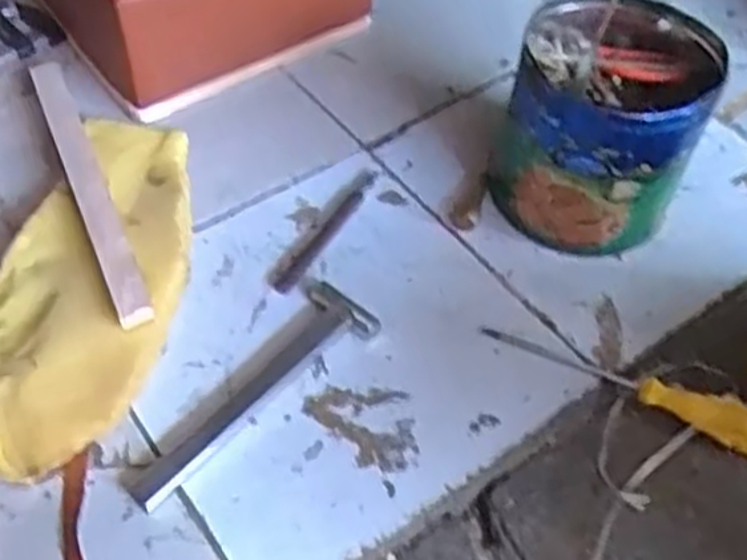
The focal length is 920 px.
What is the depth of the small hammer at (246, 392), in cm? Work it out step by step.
Edge pixels: (127, 486), (357, 303)
Actual size parallel to the image plane ≈ 20.8 cm
Apparent size = √((357 − 127)² + (486 − 303)²) = 294 px
Depth = focal length × actual size ÷ apparent size = 920 × 20.8 ÷ 294 = 65.1 cm
